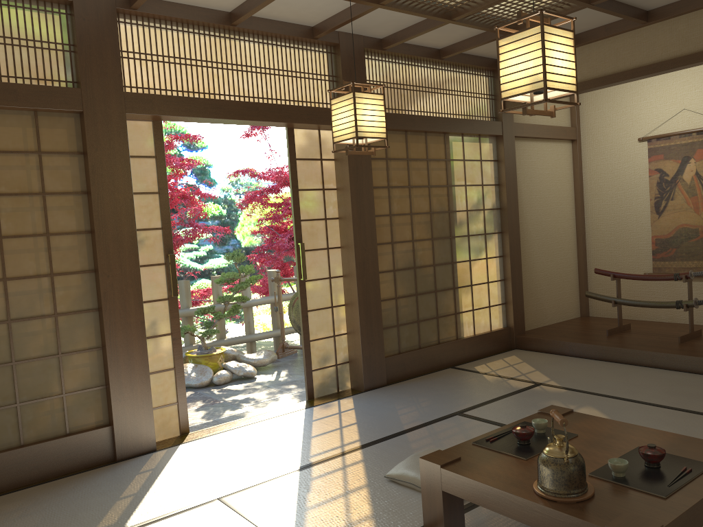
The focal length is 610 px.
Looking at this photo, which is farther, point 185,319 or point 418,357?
point 185,319

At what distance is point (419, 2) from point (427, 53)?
1282 millimetres

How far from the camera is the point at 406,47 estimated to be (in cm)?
543

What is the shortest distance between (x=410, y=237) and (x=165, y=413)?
2607 mm

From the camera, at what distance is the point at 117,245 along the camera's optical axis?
390cm

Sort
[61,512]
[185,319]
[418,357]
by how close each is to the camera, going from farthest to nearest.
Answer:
[185,319] → [418,357] → [61,512]

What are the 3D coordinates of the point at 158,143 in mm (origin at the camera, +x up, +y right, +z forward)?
(841, -1349, 4251)

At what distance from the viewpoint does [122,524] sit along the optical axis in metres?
3.01

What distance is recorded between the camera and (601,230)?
704 centimetres

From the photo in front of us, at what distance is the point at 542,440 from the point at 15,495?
291 cm

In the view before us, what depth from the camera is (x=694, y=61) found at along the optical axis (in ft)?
15.8

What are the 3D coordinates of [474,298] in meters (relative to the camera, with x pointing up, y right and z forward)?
(-0.36, 1.24, 6.14)

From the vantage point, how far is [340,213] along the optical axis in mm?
5176

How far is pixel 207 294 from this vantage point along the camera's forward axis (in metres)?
8.10

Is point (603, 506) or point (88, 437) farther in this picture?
point (88, 437)

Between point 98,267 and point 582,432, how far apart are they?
2.95 meters

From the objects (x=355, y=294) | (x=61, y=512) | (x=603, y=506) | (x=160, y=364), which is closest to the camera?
(x=603, y=506)

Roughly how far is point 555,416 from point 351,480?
1451 millimetres

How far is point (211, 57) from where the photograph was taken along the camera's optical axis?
4389mm

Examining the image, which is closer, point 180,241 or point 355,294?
point 355,294

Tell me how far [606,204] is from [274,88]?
422cm

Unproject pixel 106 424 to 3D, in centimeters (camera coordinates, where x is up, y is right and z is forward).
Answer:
(-104, -159, 395)

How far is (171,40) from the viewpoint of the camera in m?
4.21
